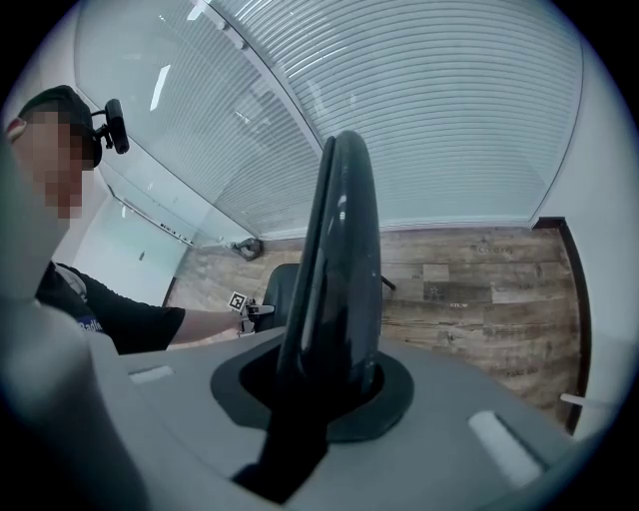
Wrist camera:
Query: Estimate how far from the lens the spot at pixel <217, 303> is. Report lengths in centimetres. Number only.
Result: 147.8
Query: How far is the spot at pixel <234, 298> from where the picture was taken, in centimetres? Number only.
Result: 52.8
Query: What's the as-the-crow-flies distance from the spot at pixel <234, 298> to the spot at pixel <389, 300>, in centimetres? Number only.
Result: 72.6
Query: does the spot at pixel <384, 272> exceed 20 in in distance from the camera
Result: Yep.
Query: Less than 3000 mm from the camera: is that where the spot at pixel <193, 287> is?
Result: Yep.
